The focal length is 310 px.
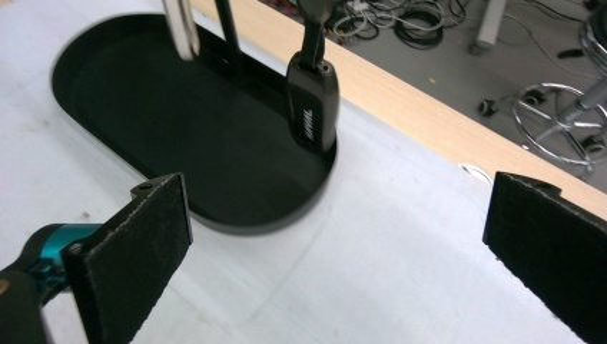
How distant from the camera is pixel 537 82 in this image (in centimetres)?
121.7

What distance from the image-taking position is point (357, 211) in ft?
0.90

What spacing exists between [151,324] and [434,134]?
0.32 m

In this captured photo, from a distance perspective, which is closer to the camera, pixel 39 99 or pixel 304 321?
pixel 304 321

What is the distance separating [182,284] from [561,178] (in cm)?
38.3

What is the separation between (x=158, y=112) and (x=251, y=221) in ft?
0.49

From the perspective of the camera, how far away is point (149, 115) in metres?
0.31

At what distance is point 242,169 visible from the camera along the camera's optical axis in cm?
28.5

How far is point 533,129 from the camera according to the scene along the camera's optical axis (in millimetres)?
1057

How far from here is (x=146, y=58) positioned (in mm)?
340

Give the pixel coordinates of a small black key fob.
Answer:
[312,113]

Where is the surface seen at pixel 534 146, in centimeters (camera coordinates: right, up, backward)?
(72.1, 8.0, -95.6)

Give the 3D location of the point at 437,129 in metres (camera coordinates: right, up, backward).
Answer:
(0.150, 0.048, -0.343)

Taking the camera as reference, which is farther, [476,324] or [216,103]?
[216,103]

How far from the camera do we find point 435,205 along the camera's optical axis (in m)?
0.28

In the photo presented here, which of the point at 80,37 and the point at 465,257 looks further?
the point at 80,37

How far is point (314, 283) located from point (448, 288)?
10.9cm

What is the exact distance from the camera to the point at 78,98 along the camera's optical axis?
1.024 feet
